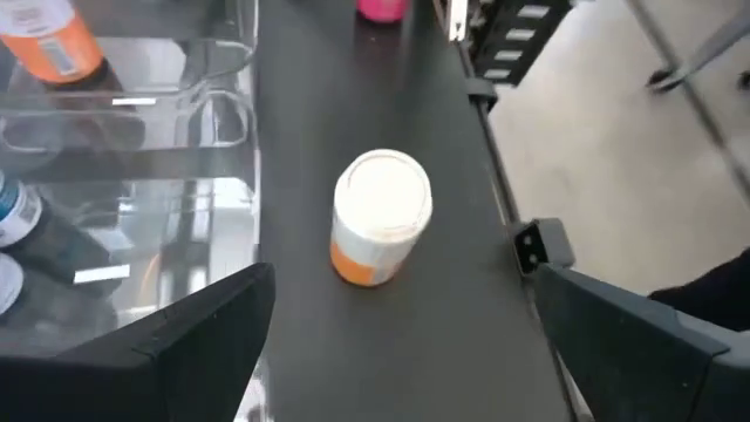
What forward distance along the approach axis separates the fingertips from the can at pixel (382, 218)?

Roughly 5.1 in ahead of the tips.

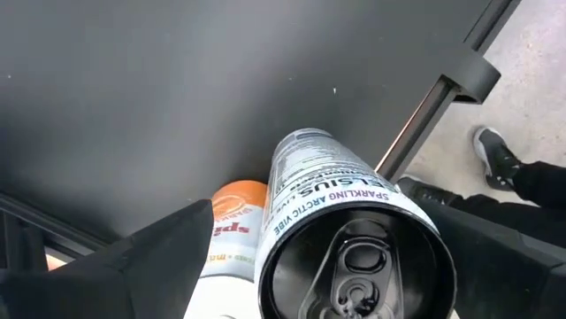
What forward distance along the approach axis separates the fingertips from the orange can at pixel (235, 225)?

Roughly 1.1 in ahead of the tips.

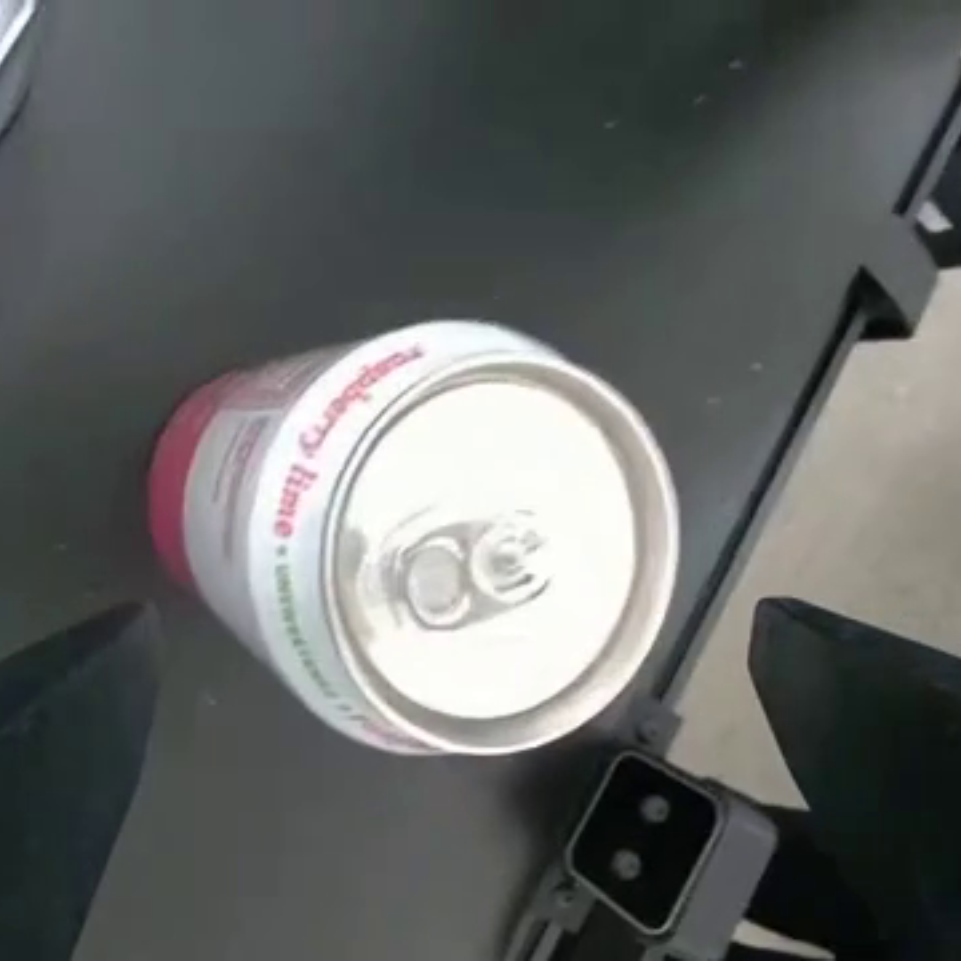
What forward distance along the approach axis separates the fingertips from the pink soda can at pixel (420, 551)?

Roughly 0.2 in ahead of the tips.

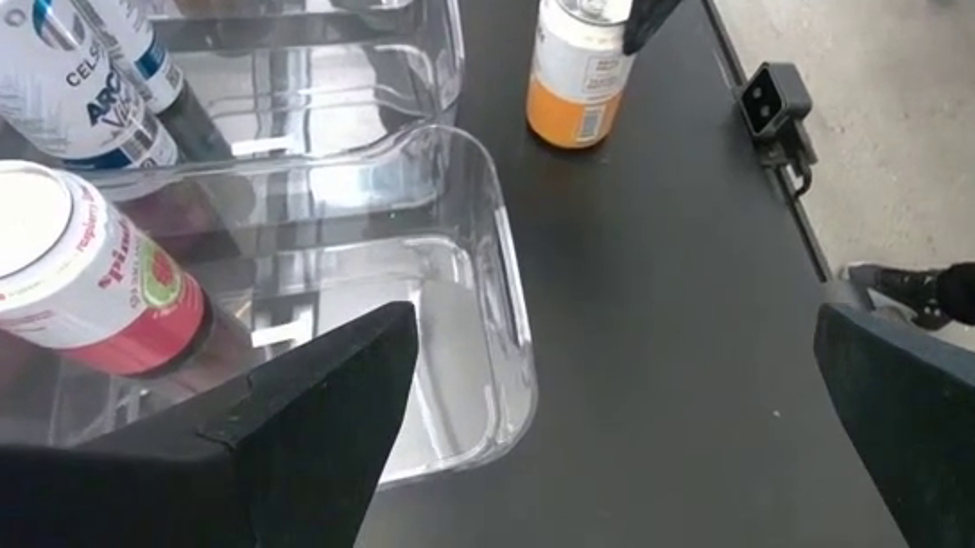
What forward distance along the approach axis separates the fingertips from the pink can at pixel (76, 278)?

Roughly 4.4 in ahead of the tips.

